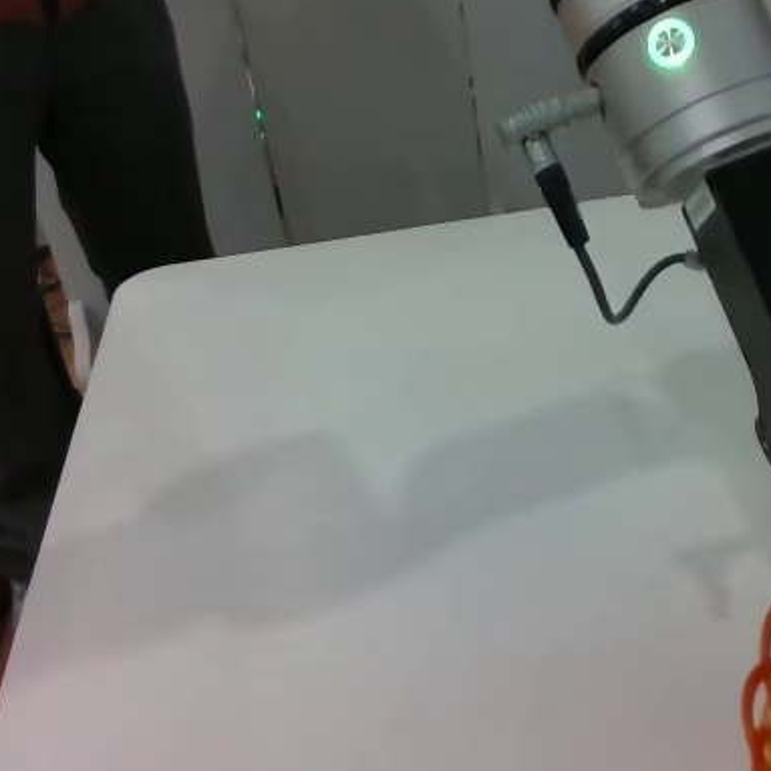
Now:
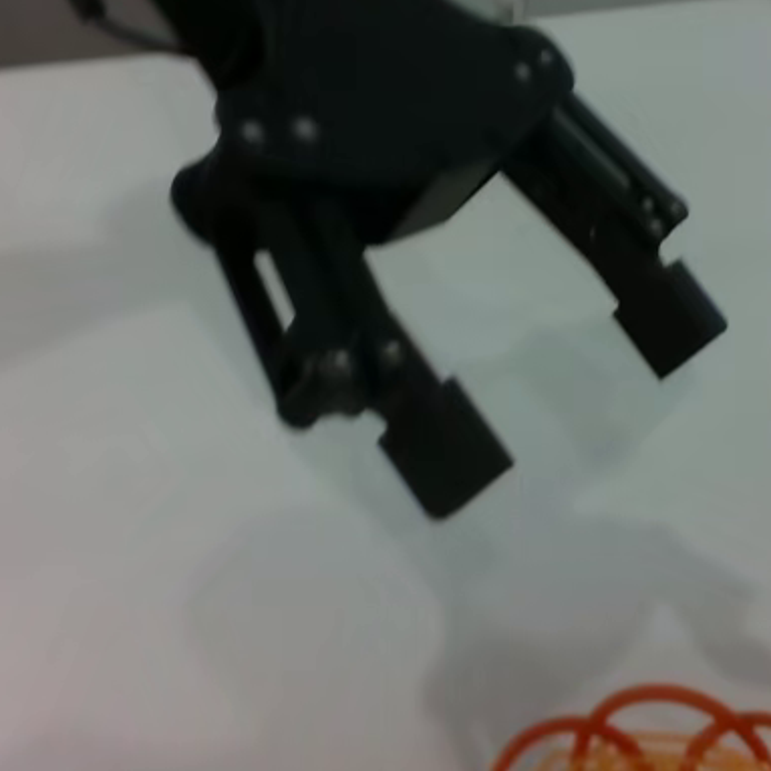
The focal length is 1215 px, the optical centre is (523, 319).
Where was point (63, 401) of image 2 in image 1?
[458, 456]
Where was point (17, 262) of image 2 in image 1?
[415, 361]
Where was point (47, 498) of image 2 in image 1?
[452, 522]
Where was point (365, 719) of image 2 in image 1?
[711, 684]
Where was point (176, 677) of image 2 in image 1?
[560, 646]
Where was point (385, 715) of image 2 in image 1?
[728, 682]
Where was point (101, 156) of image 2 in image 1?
[471, 285]
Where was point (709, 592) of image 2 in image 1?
out of view
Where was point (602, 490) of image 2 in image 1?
out of view
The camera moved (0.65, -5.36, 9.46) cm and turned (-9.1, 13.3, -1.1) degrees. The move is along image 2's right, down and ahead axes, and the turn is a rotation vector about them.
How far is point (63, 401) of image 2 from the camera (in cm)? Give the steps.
Same point in image 1: (458, 456)
Lens distortion: small
Corrected for the turn = (458, 456) rotated by (9.1, -13.3, 1.1) degrees = (166, 259)
Disparity in y = 259 - 401 = -142 px
Pixels from centre = 259 - 319 = -60 px
Depth = (focal length * move down - pixels from centre * move ahead) / disparity = (1215 * (-5.36) - (-60) * 9.46) / (-142) = (-6512.4 - (-567.6)) / (-142) = -5944.8 / (-142) = 41.9 cm
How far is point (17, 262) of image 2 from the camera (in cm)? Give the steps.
Same point in image 1: (415, 361)
Lens distortion: small
Corrected for the turn = (415, 361) rotated by (9.1, -13.3, 1.1) degrees = (118, 159)
Disparity in y = 159 - 262 = -103 px
Pixels from centre = 159 - 319 = -160 px
Depth = (focal length * move down - pixels from centre * move ahead) / disparity = (1215 * (-5.36) - (-160) * 9.46) / (-103) = (-6512.4 - (-1513.6)) / (-103) = -4998.8 / (-103) = 48.5 cm
